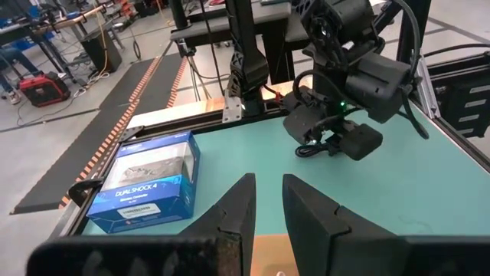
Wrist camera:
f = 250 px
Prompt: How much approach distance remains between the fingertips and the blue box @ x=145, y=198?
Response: 10.8 in.

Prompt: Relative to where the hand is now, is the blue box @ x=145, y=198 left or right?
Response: Left.

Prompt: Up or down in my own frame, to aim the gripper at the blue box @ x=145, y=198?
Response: Down.

